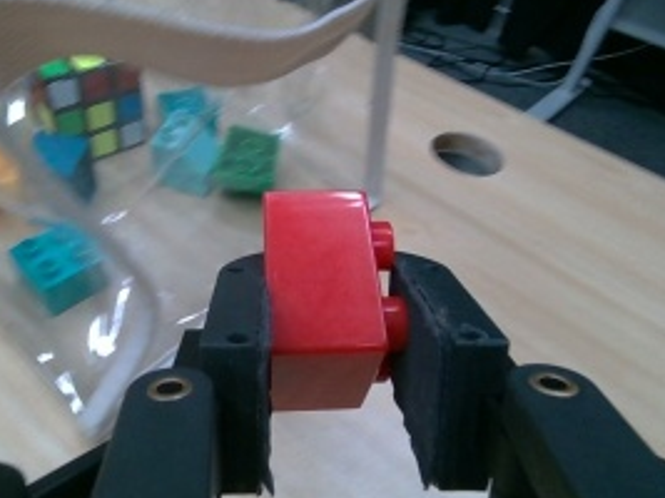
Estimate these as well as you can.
Of the point at (551, 247) and the point at (245, 275), nearest the camera position is the point at (245, 275).
Of the red brick near (325, 297) and the point at (245, 407), nearest the camera position is the point at (245, 407).
Of the point at (339, 100) and the point at (454, 434), nearest the camera position is the point at (454, 434).
Of the point at (257, 108) and the point at (252, 282), nearest the camera position is the point at (252, 282).
A string stretched from the point at (454, 434) to the red brick near (325, 297) would measure 3 centimetres.
The estimated distance from the point at (245, 275) to the point at (245, 407) is 3 centimetres.
The real-world distance between the point at (257, 108) and the point at (551, 247) is approximately 21 centimetres.
